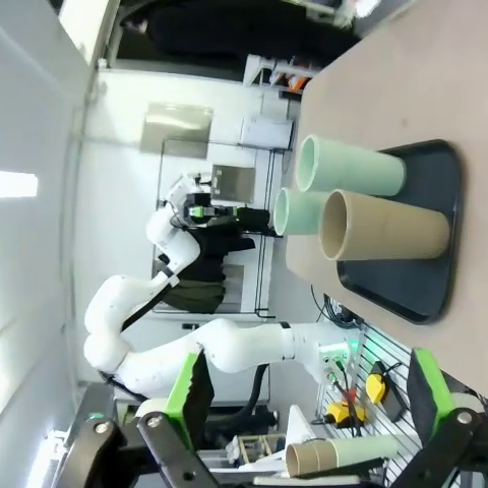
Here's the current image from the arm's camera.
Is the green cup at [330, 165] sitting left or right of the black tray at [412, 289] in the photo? left
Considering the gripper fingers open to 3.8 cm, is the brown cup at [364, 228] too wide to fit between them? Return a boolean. true
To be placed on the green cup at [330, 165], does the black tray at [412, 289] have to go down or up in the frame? up
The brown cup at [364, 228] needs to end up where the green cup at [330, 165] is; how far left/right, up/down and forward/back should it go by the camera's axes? left: 2.8 cm, up: 9.8 cm, forward: 10.6 cm
